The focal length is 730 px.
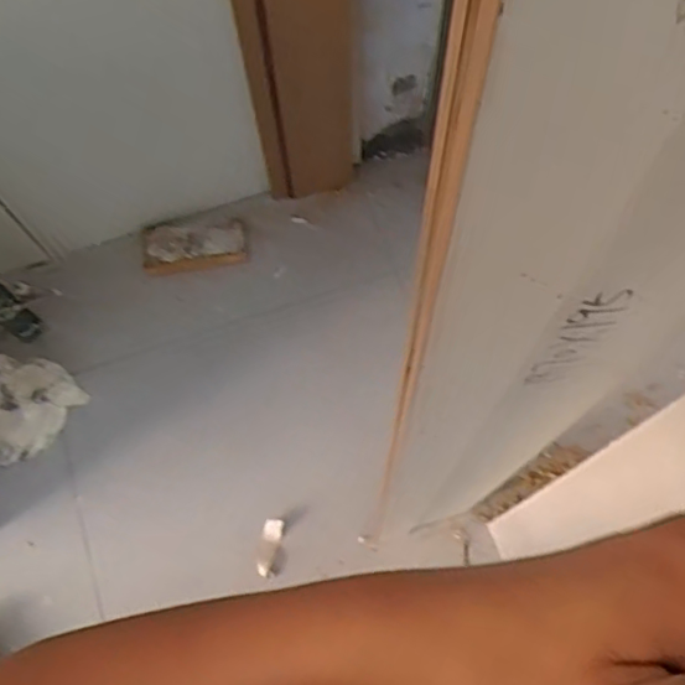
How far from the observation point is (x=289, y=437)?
148.7 centimetres

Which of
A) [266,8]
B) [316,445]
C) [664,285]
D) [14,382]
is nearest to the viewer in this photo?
[664,285]

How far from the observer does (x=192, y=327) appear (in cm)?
154.7

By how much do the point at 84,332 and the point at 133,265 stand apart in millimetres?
177

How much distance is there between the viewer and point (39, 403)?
1369mm

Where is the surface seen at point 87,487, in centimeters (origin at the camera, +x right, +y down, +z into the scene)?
(-49.1, 27.9, 140.3)

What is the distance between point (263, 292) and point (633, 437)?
103.0 centimetres

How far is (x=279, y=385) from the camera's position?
60.49 inches

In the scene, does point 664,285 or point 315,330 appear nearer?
point 664,285

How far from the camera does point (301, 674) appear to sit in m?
0.224

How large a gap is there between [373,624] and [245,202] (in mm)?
1468

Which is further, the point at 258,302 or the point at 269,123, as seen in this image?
the point at 258,302

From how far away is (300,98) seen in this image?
4.333 ft

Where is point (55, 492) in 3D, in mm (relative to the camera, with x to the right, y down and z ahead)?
(-541, 283, 1374)

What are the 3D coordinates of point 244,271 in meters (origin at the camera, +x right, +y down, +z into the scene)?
(-0.211, -0.152, 1.580)

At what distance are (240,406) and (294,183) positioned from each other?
48.6cm

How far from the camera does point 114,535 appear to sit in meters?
1.378

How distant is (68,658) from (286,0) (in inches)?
40.80

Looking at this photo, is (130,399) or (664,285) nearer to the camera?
(664,285)

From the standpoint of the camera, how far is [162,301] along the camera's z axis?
1.531 meters

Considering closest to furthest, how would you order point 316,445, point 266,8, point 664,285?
point 664,285
point 266,8
point 316,445

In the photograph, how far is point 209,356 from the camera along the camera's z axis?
154.5 centimetres

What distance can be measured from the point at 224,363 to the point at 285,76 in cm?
59.6
